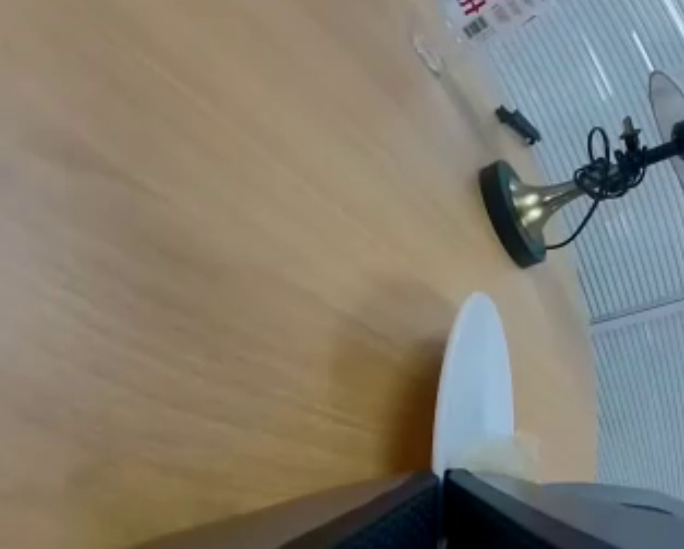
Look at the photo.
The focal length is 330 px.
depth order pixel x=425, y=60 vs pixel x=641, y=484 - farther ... pixel x=641, y=484
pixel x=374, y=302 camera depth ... 7 inches
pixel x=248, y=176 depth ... 6 inches
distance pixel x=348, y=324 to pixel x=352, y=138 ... 5 inches
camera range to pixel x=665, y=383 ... 26 inches
